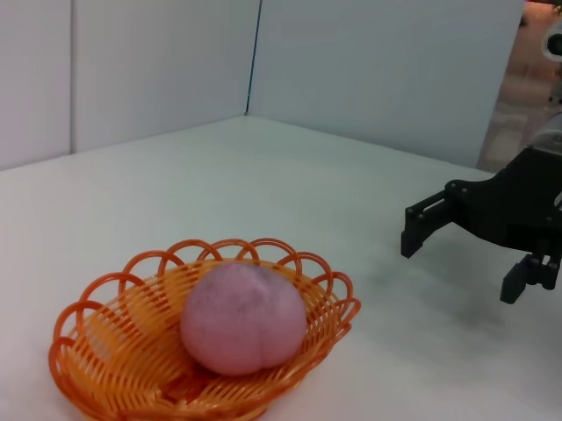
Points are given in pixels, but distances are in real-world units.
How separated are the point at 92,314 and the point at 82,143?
1.177 feet

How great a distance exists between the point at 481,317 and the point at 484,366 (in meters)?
0.060

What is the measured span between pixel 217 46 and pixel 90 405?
616 mm

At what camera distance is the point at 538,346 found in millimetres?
347

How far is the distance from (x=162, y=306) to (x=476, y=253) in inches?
11.74

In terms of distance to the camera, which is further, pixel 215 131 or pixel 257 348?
pixel 215 131

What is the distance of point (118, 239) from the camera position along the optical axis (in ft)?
1.325

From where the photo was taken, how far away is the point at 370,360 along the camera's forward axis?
12.10 inches

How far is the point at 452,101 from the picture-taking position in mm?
763

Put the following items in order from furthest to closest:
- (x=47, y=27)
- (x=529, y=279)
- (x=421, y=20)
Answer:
(x=421, y=20) > (x=47, y=27) > (x=529, y=279)

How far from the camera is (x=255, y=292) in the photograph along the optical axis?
0.265 meters

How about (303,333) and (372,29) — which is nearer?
(303,333)

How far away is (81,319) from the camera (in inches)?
10.01

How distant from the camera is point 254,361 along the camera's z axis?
26.0 cm

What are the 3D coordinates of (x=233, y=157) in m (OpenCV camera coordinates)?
(-0.051, -0.068, 0.646)

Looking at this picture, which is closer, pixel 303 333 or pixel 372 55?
pixel 303 333

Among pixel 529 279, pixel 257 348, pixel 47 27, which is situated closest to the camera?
pixel 257 348

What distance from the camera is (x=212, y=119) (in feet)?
2.575

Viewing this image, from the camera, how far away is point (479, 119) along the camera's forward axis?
760 millimetres

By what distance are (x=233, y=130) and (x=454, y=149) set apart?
0.323 meters

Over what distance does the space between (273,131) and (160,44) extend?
226 mm

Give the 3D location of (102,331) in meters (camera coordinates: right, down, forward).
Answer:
(-0.083, 0.058, 0.260)

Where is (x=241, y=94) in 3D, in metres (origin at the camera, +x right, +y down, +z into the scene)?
(-0.053, -0.186, 0.836)
